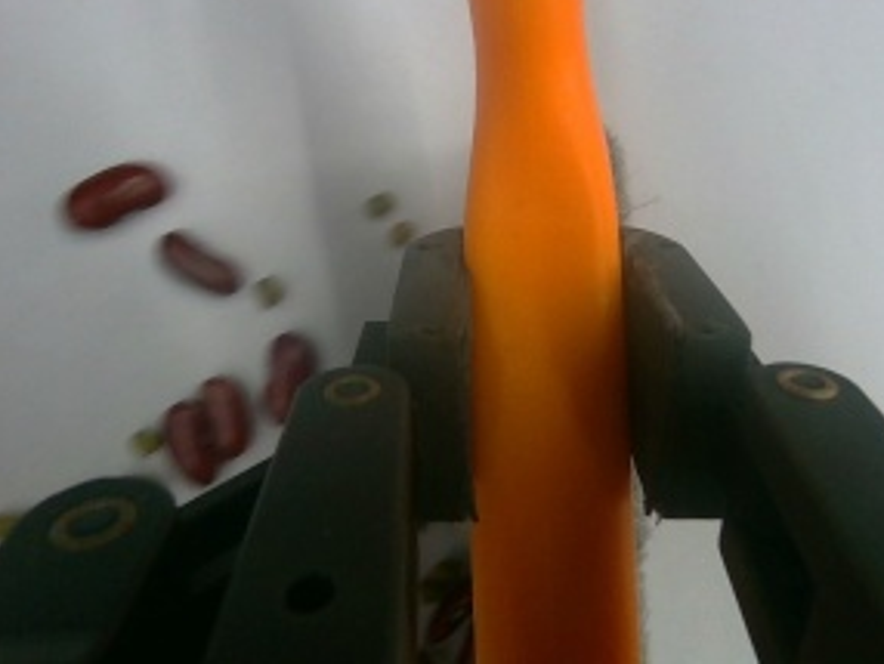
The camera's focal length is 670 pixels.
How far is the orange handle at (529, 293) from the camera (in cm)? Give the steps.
Real size ≈ 1.9 cm
Opposite edges: (472, 295), (623, 291)
Size in the image = √((623 - 472)² + (295 - 291)²) = 151 px
Distance = focal length × real size / size in the image = 670 × 1.9 / 151 = 8.4 cm
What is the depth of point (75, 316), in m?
0.12
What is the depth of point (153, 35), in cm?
12.3
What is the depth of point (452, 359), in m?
0.07
